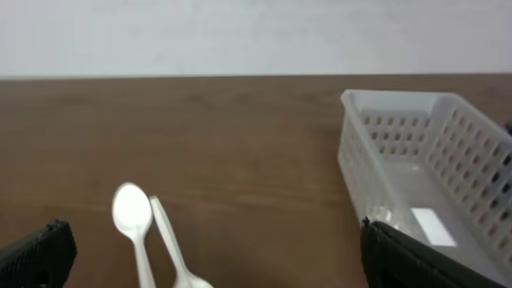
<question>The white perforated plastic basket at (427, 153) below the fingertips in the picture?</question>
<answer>No.</answer>
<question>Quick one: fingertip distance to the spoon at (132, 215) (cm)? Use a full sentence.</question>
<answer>The distance separating the spoon at (132, 215) from the fingertips is 22.8 cm.</answer>
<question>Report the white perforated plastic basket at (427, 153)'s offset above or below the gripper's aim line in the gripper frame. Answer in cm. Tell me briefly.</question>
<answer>You'd move 11.0 cm down.</answer>
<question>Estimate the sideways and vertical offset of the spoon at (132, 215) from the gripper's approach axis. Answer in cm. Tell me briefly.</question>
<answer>Move the gripper 8.0 cm left and 13.7 cm down.</answer>
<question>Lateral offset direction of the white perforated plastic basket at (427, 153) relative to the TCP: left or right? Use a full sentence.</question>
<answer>To center on the white perforated plastic basket, the arm must translate right.</answer>
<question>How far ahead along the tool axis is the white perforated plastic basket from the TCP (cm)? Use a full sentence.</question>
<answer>Depth-wise, along the approach, the white perforated plastic basket lies in front of the fingers by 23.8 cm.</answer>
